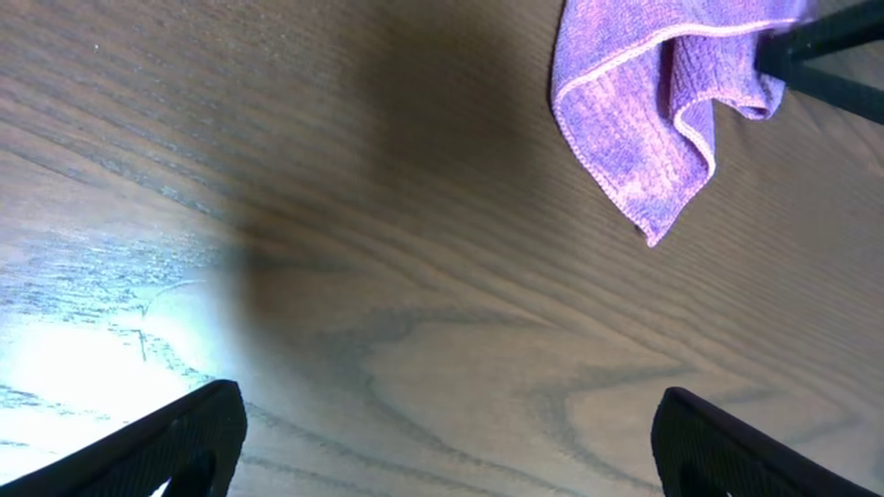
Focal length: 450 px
Q: Tell me the along-axis distance from the gripper's tips to the purple cloth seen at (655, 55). Round it. Reply in plain English.
A: 7 in forward.
Q: Say whether I should move up or down, in my camera's view, to point at the purple cloth. Reply in plain English.
A: Needs to go up.
Q: To center the gripper on the purple cloth, go left or right? Reply in plain English.
A: That's right.
